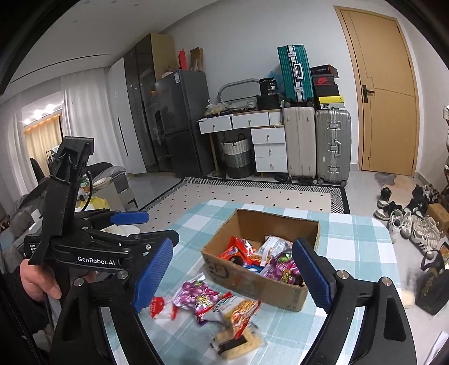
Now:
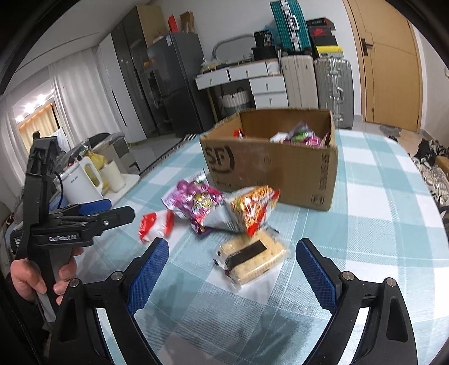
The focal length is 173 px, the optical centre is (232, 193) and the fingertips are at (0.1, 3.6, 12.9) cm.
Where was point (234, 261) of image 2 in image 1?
[224, 347]
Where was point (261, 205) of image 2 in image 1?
[246, 316]
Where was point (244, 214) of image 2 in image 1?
[233, 324]
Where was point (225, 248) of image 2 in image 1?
[218, 337]
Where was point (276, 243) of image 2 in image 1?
[254, 338]
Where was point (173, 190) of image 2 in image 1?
[179, 291]
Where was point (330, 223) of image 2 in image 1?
[299, 321]
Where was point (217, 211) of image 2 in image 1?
[213, 314]
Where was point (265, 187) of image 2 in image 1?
[250, 302]
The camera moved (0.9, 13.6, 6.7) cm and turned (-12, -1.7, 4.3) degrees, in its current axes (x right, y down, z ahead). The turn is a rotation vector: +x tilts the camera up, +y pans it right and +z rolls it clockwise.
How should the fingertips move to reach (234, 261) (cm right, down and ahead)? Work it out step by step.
In image 1: (224, 347)
Lens distortion: too large to triangulate
Depth ≈ 19.9 cm
Right of the camera ≈ 0.2 cm
Down from the camera ≈ 8.2 cm
From the fingertips = (right, down, depth) - fingertips = (0.2, 8.2, 19.9) - (0.1, 3.6, 12.9) = (0.1, 4.6, 7.0) cm
Is that point where the fingertips would close? no
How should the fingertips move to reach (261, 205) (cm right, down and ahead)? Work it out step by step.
In image 1: (246, 316)
Lens distortion: too large to triangulate
Depth ≈ 20.3 cm
Right of the camera = (x - centre x) × depth / focal length = (261 - 232) × 20.3 / 173 = 3.4 cm
Down from the camera = (y - centre y) × depth / focal length = (205 - 193) × 20.3 / 173 = 1.4 cm
From the fingertips = (right, down, depth) - fingertips = (3.4, 1.4, 20.3) - (0.1, 3.6, 12.9) = (3.3, -2.2, 7.4) cm
Is that point where the fingertips would close? no
